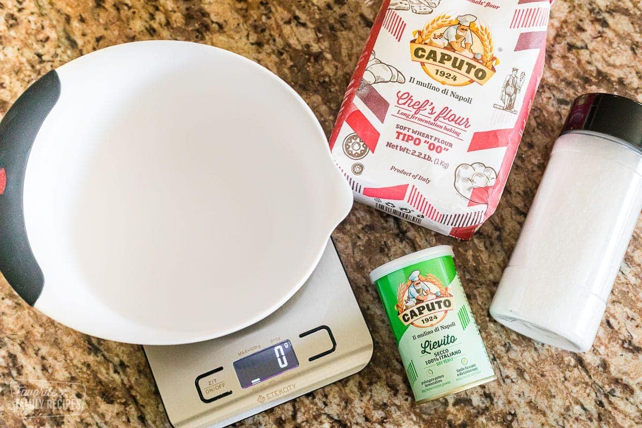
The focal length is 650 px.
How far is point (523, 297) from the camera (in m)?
0.472
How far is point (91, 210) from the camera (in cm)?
45.9
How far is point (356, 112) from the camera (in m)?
0.472
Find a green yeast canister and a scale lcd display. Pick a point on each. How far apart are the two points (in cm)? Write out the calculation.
Green yeast canister: at (433, 323), depth ~ 46.2 cm
Scale lcd display: at (266, 364), depth ~ 47.3 cm
Gap across the image ~ 12.4 cm
Depth gap = 47.3 - 46.2 = 1.1 cm
Straight-line distance = sqrt(gap across the image**2 + depth gap**2) = sqrt(12.4**2 + 1.1**2) = 12.4 cm
